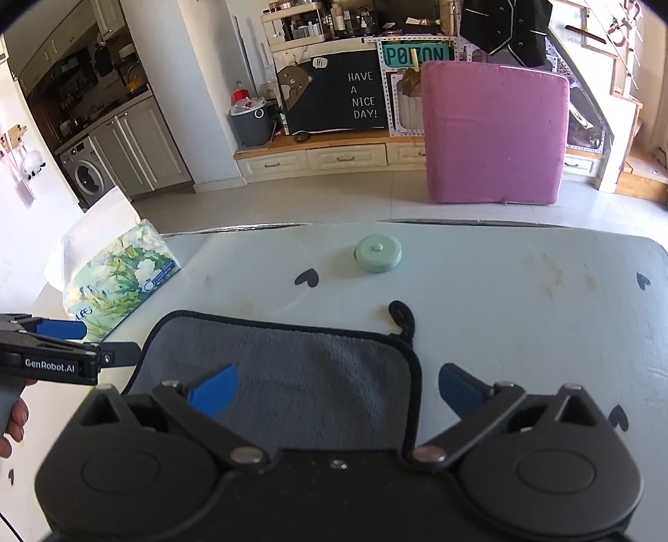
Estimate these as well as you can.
What depth would a depth sensor at the camera report for the green round case at 378,252?
33.0 centimeters

distance camera the point at 188,374
27.6 centimeters

Which is closer: the point at 368,344, the point at 161,270?
The point at 368,344

How far is the green round case at 378,252 away from the point at 188,374?
23.5 centimeters

The point at 161,270 is how far from the point at 227,316?
13.3 centimeters

Q: distance between the point at 368,344 and the point at 280,395?
8.8 centimeters

